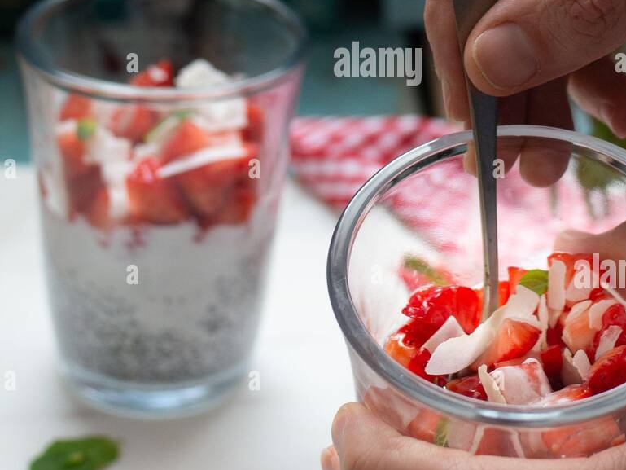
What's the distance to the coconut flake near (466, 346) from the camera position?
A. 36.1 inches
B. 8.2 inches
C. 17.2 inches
C.
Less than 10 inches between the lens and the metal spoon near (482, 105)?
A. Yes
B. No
B.
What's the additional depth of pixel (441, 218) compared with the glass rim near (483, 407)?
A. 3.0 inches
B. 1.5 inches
A.
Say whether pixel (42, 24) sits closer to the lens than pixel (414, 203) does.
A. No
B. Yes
A.
